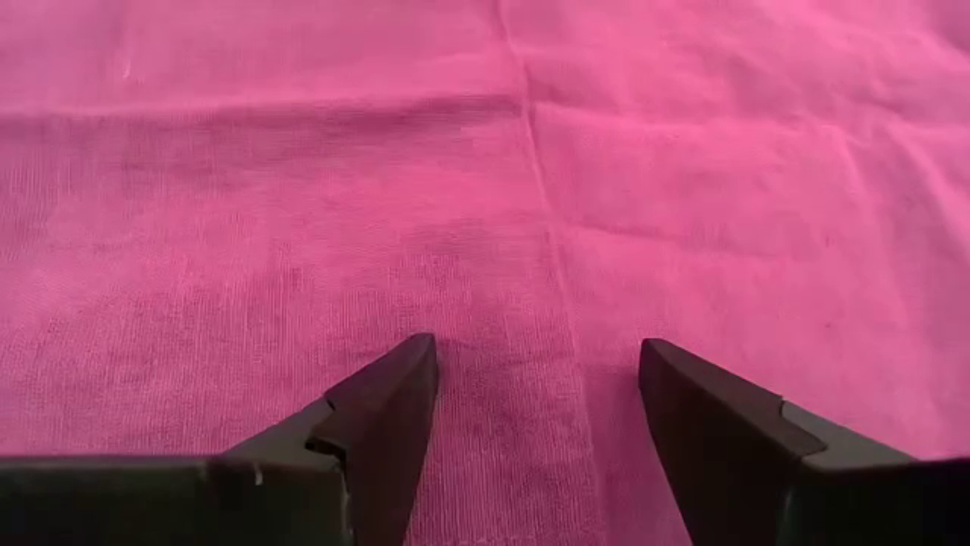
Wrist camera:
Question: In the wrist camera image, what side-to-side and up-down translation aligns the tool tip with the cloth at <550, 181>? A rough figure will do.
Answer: Approximately 0.01 metres right and 0.03 metres up.

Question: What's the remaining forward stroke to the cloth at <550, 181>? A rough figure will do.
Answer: The cloth at <550, 181>: 0.04 metres.

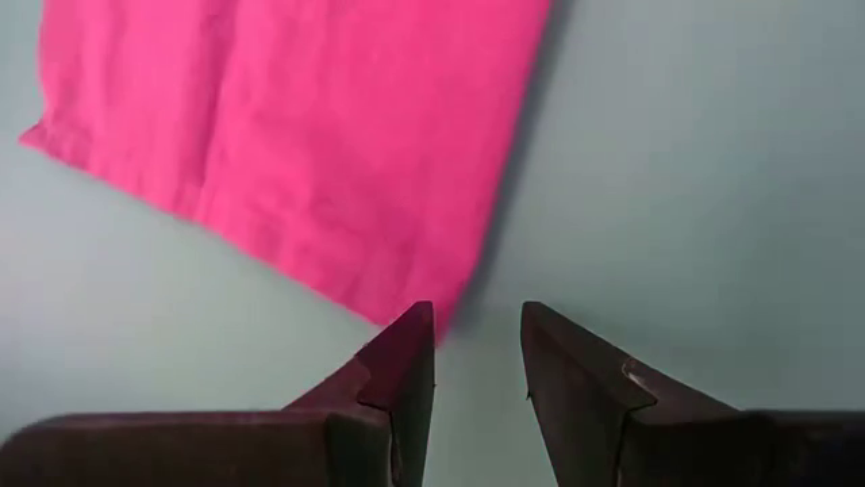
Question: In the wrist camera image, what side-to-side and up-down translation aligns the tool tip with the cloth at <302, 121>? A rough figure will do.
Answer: Approximately 0.05 metres left and 0.05 metres up.

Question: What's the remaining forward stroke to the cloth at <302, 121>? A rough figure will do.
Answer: The cloth at <302, 121>: 0.04 metres.

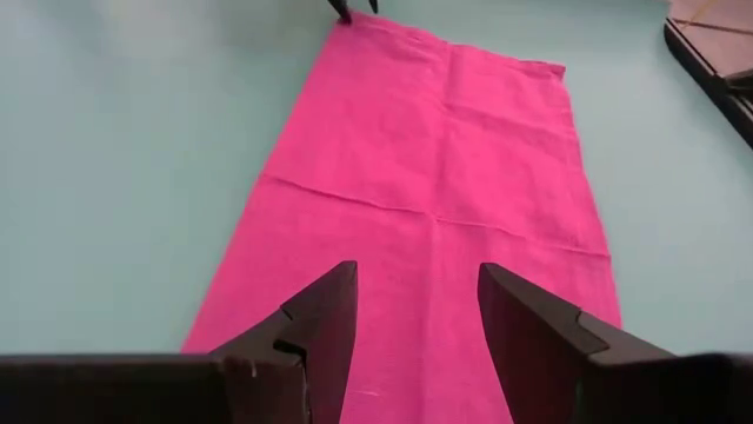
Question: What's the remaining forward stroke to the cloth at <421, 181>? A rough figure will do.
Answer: The cloth at <421, 181>: 0.16 metres.

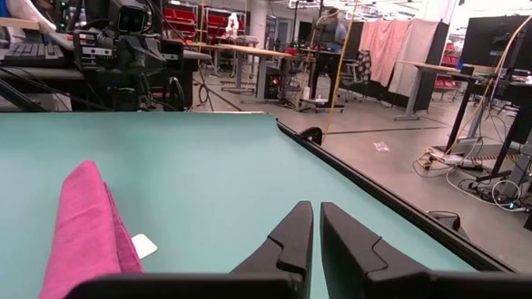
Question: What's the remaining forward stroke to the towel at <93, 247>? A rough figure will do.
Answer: The towel at <93, 247>: 0.13 metres.

